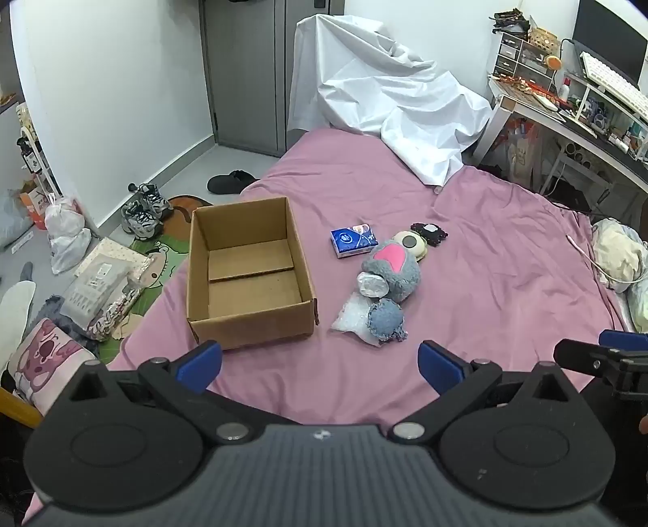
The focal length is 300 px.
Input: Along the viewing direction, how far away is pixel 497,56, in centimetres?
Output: 67
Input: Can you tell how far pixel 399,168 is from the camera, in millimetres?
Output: 674
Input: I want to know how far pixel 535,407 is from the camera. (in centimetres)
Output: 6
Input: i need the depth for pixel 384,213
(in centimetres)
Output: 57
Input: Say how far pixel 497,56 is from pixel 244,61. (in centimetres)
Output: 114
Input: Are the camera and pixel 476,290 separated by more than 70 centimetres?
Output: No.
